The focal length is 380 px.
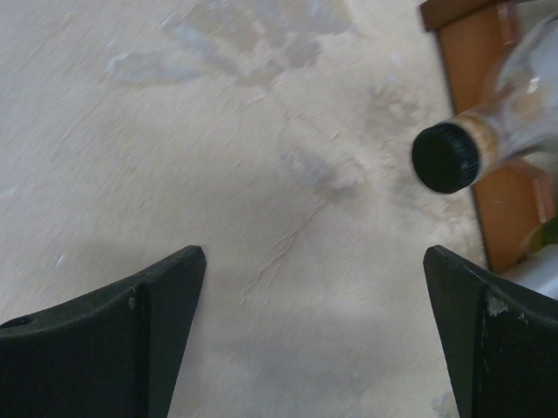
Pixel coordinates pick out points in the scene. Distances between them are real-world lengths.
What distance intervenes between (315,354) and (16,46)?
169 mm

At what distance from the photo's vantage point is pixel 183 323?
133 mm

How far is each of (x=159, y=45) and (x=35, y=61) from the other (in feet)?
0.136

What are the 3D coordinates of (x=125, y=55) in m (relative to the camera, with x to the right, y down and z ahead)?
(-0.056, -0.057, 0.147)

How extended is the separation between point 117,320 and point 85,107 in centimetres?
8.6

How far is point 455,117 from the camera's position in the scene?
0.147 meters

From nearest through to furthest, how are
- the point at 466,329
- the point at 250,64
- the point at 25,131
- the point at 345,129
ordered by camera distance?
1. the point at 466,329
2. the point at 25,131
3. the point at 250,64
4. the point at 345,129

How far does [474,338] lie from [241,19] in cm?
15.1

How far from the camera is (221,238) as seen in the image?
16.3 cm

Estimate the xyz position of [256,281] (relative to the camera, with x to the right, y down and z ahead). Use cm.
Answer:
(-0.9, 3.2, 16.9)

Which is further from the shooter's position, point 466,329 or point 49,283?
point 49,283

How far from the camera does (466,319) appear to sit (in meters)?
0.105

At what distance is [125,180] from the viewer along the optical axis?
0.148 meters

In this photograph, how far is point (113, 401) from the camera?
0.089 m

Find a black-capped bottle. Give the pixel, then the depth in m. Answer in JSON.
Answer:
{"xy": [498, 131], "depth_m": 0.150}

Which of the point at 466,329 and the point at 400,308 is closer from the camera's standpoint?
the point at 466,329

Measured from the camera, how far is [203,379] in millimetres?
160

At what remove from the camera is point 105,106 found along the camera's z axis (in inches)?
5.69
